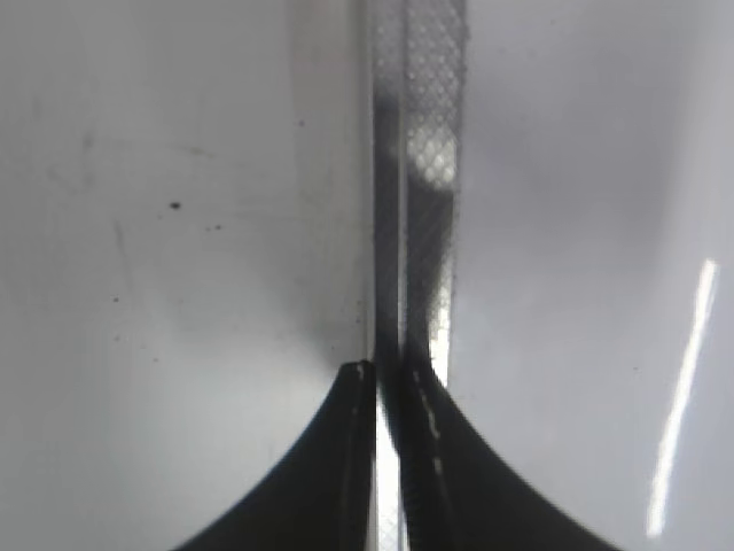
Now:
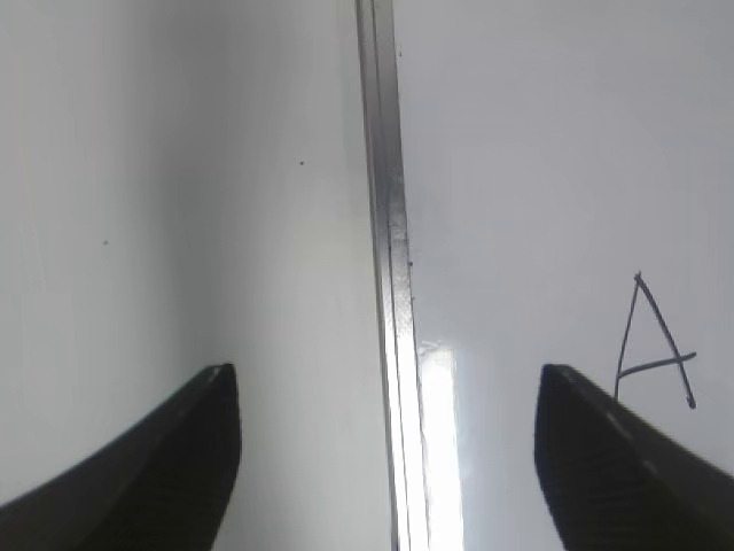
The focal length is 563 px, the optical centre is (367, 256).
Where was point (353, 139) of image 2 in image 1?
[327, 133]
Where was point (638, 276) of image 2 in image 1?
out of view
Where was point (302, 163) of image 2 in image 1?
[177, 198]
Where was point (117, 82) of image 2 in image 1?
out of view
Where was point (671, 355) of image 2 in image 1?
out of view
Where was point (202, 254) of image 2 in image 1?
out of view
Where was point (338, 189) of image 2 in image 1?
[284, 268]
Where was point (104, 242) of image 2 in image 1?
out of view
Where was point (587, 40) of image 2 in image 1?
out of view
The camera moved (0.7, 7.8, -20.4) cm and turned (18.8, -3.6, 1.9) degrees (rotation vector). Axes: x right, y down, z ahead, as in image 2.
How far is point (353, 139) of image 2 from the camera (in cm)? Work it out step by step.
Same point in image 1: (327, 133)
Lens distortion: small
With the camera's turn undone = (327, 133) rotated by (-18.8, 3.6, -1.9) degrees = (362, 321)
Shift in y = 321 - 139 = 182 px
Pixels from centre = 321 - 256 = 65 px
Depth = (focal length · move down - pixels from centre · move ahead) / shift = (563 · 7.8 - 65 · (-20.4)) / 182 = (4391.4 - (-1326)) / 182 = 5717.4 / 182 = 31.4 cm
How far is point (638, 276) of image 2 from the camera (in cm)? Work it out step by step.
Same point in image 1: out of view, so can't triangulate
Depth by eye ≈ 32.1 cm
